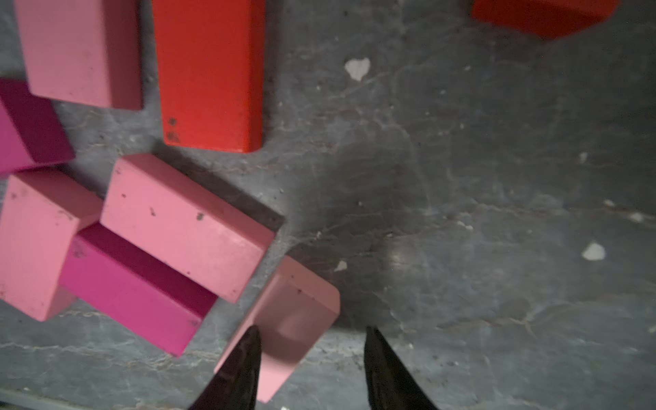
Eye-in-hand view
**At what distance from the camera does the light pink block @ (298, 312) appear, in m?**
0.096 metres.

**At what distance from the camera does the magenta block @ (135, 290) appear, in m?**
0.100 metres.

**At what distance from the camera does pixel (125, 377) appear, in m?**
0.138 metres.

